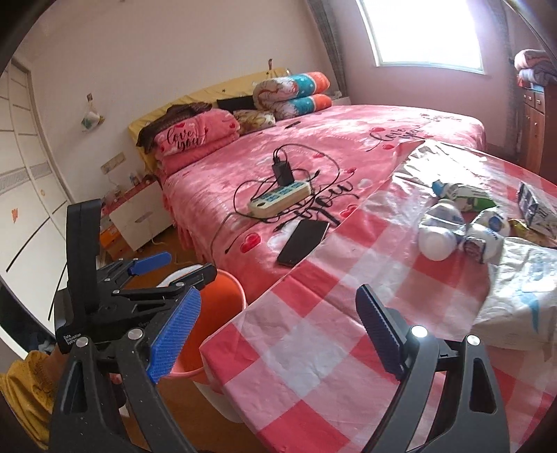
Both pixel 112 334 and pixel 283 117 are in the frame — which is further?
pixel 283 117

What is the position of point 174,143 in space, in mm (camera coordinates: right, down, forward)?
(-734, -606, 1276)

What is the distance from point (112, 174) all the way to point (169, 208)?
0.860 m

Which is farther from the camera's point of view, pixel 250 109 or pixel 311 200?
pixel 250 109

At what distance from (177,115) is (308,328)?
1.712 meters

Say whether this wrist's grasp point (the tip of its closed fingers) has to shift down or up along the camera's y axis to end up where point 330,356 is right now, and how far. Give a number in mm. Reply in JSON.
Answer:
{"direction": "down", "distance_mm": 70}

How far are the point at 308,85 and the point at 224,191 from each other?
61.92 inches

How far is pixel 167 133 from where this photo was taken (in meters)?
1.251

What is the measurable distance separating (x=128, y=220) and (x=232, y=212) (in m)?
1.362

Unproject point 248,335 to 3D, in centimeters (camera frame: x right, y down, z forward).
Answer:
(-3.3, 10.5, 19.6)

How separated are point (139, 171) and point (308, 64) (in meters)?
2.472

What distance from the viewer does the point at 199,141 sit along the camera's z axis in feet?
4.516

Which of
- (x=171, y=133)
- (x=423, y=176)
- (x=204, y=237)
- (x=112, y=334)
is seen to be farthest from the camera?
(x=171, y=133)

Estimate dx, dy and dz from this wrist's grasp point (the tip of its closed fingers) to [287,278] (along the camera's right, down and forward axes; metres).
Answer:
(0.007, 0.018, 0.109)

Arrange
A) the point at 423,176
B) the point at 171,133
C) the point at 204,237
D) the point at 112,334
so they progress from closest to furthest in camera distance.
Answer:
the point at 112,334 < the point at 423,176 < the point at 204,237 < the point at 171,133

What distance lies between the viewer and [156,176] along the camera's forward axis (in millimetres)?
1541

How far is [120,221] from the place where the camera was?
4.519 feet

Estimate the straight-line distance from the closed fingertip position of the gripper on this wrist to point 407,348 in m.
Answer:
0.083

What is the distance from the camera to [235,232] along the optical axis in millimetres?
529

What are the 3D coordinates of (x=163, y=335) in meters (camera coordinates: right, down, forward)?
(-0.047, 0.042, 0.070)

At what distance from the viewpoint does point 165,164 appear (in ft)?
4.370

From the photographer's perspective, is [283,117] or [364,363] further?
[283,117]

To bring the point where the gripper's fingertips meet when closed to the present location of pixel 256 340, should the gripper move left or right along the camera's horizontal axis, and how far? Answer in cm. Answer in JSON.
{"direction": "left", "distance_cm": 2.4}

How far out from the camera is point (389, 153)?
25.00 inches

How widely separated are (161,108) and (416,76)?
9.113ft

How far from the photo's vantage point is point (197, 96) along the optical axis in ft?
5.535

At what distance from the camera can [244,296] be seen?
0.319m
